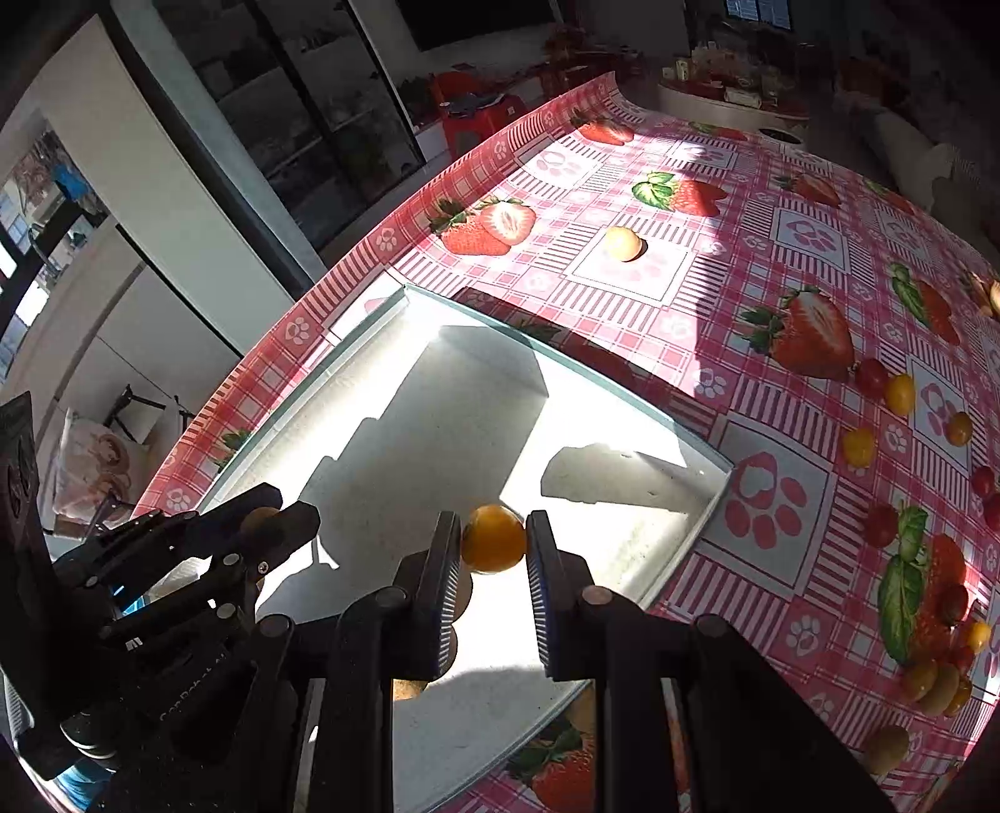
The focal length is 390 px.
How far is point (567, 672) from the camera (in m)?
0.063
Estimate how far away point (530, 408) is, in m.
0.192
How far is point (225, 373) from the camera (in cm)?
119.2
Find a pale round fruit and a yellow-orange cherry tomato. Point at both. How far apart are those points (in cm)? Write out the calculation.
Pale round fruit: pixel (622, 242), depth ≈ 22.1 cm
Yellow-orange cherry tomato: pixel (494, 540), depth ≈ 11.3 cm
Difference in the image plane ≈ 17.7 cm
Depth difference = 22.1 − 11.3 = 10.8 cm
Straight-line distance = √(difference in the image plane² + depth difference²) = √(17.7² + 10.8²) = 20.7 cm
